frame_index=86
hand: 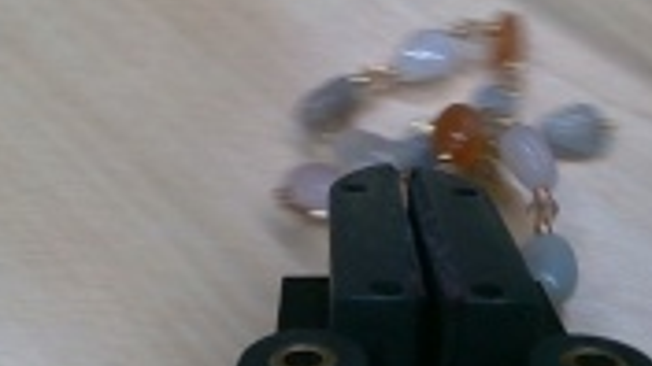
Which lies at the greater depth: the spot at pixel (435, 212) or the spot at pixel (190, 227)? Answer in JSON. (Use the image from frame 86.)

{"estimate": "spot at pixel (190, 227)"}

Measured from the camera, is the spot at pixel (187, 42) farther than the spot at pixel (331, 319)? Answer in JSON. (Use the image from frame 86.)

{"estimate": true}

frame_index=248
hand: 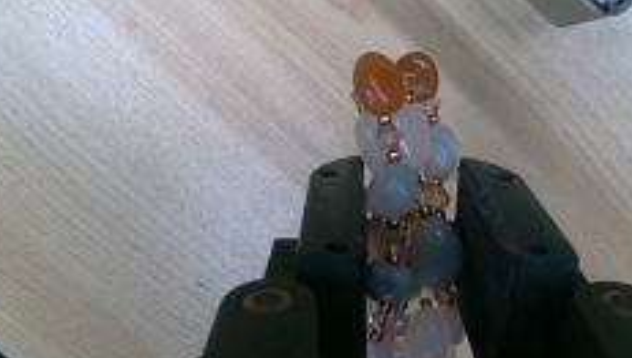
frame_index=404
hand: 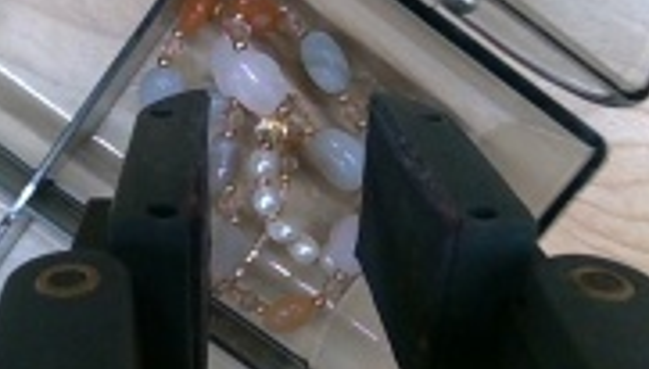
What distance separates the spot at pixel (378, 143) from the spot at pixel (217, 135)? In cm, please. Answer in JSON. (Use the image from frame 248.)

{"estimate_cm": 6.7}

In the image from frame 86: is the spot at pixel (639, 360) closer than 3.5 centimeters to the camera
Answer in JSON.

{"estimate": false}

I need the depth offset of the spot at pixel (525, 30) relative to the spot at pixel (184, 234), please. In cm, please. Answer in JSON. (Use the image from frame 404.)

{"estimate_cm": 7.6}

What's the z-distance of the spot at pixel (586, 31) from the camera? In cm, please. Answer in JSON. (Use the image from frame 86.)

{"estimate_cm": 14.0}

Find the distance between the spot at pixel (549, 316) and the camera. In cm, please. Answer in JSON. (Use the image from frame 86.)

{"estimate_cm": 7.5}

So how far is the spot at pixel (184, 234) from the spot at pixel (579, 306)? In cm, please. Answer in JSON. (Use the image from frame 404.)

{"estimate_cm": 3.5}

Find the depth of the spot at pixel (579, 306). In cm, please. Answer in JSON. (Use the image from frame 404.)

{"estimate_cm": 7.0}

